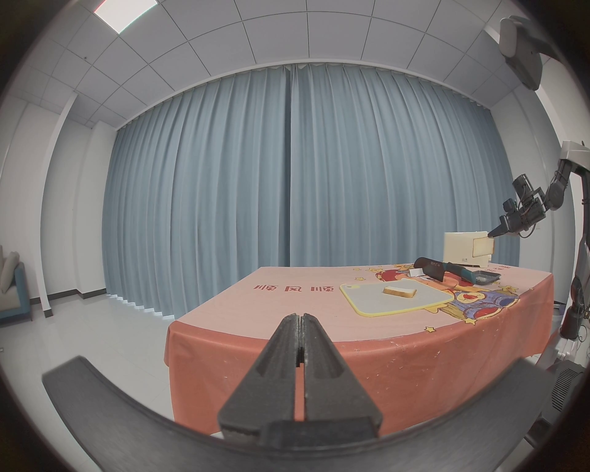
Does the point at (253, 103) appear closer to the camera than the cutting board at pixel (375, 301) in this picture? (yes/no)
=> no
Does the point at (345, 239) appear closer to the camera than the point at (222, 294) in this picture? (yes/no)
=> no
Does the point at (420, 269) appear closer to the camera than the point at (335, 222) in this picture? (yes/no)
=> yes
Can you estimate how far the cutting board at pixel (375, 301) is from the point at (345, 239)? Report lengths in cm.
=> 89.5 cm
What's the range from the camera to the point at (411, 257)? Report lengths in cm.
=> 112.7 cm
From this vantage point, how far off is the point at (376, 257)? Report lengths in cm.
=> 117.2 cm
